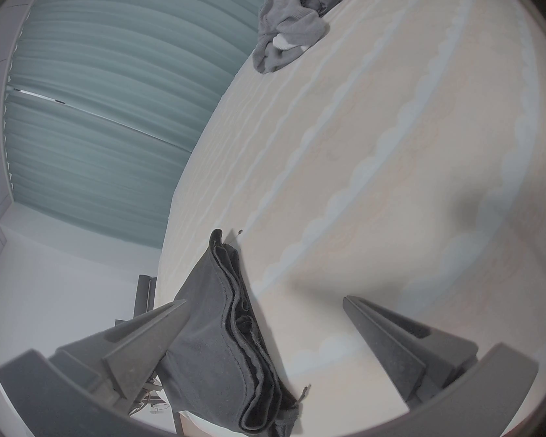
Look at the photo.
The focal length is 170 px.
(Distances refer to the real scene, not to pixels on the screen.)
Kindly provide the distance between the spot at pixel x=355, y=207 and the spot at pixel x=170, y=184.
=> I'd say 1935 mm.
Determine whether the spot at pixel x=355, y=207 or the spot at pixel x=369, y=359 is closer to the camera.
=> That would be the spot at pixel x=369, y=359.
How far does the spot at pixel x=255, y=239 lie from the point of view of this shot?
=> The depth is 184 mm.
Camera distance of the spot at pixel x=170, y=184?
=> Estimated at 1618 mm.
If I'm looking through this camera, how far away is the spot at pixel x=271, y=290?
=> 143 mm or so.
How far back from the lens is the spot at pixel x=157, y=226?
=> Estimated at 1922 mm.
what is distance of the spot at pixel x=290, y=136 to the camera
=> 188 mm or so.
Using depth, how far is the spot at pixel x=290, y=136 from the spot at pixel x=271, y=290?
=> approx 168 mm
